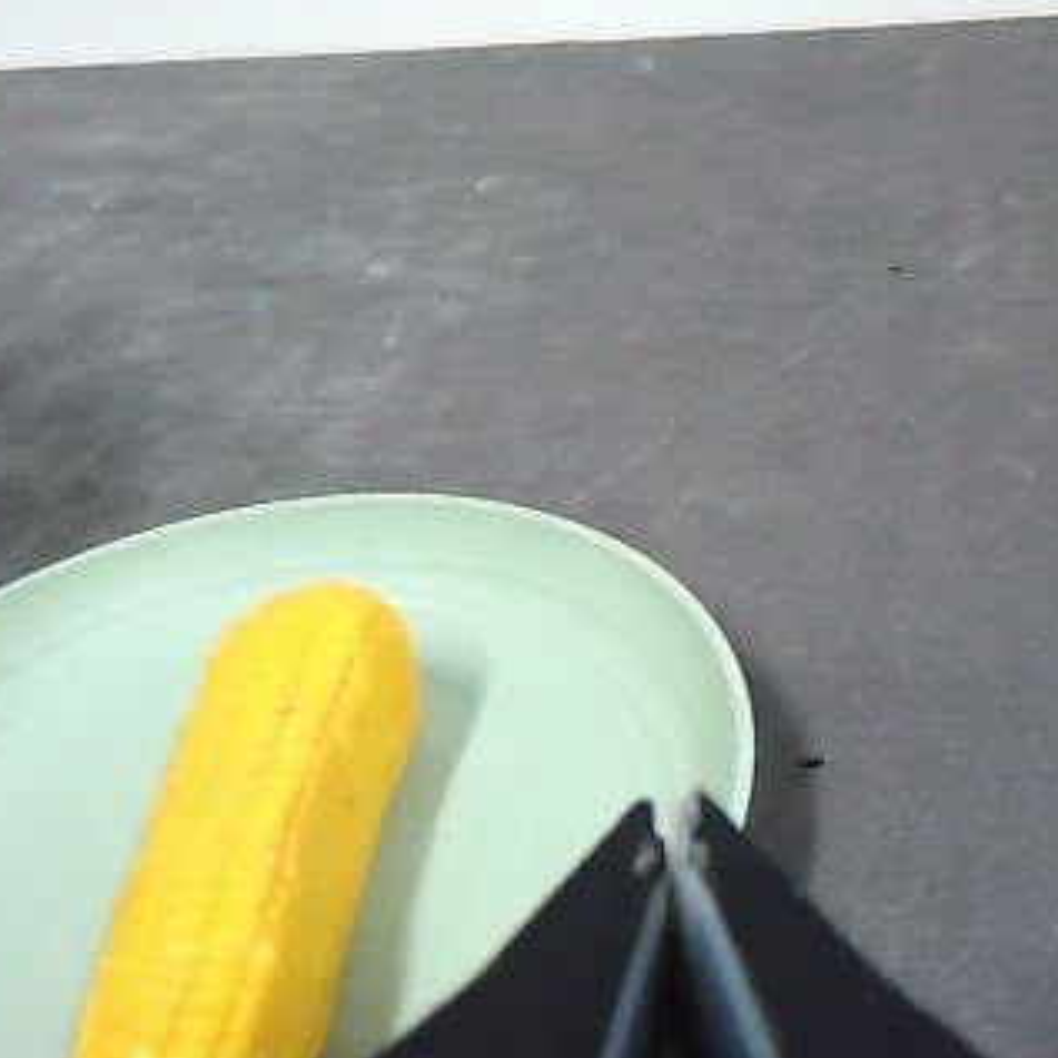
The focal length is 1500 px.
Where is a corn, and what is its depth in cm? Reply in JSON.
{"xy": [215, 986], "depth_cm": 23.2}
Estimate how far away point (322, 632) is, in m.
0.299
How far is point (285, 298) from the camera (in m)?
0.541
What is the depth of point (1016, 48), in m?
0.698
